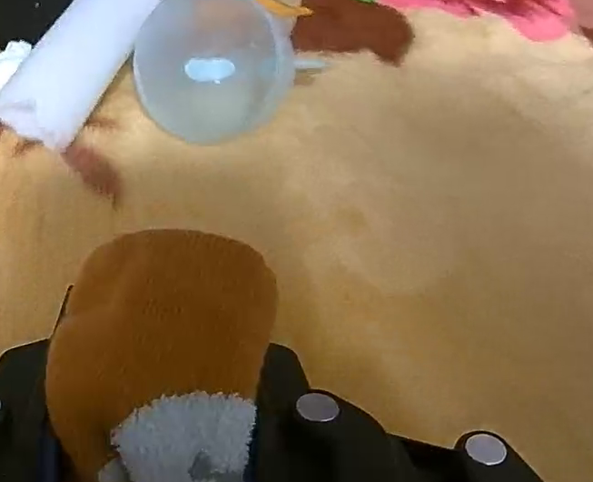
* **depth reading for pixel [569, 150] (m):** 0.24
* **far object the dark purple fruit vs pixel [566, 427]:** not in this picture
